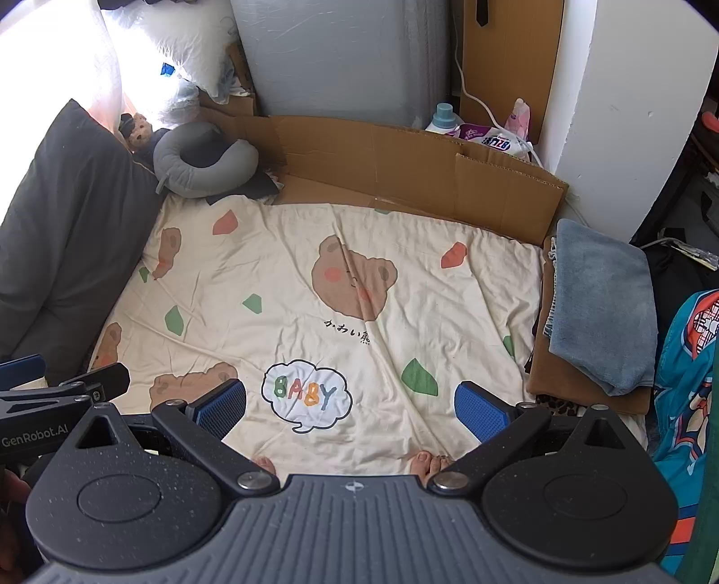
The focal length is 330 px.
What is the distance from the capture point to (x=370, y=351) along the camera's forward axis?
24.41 inches

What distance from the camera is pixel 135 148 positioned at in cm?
71.9

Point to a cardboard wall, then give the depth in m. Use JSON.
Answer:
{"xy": [405, 157], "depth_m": 0.698}

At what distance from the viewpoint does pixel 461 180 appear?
65.5cm

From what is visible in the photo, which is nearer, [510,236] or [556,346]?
[556,346]

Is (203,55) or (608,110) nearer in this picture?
(608,110)

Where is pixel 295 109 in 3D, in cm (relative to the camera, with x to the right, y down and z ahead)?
(-15.8, -50.5, 75.3)

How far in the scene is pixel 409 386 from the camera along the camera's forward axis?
1.886 ft

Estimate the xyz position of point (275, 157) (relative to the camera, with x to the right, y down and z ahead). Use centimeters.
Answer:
(-23.9, -43.3, 90.2)

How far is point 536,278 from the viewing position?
635mm

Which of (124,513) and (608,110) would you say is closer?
(124,513)

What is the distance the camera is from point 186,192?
76.6 cm

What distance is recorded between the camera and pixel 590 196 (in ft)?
1.74

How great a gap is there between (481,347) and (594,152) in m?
0.43

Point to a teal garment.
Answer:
(688, 382)

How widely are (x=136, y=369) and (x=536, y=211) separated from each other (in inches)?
37.35

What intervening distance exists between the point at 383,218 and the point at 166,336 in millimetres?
582

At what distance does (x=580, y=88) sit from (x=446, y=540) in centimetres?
62.8

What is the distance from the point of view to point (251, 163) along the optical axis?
2.701 ft
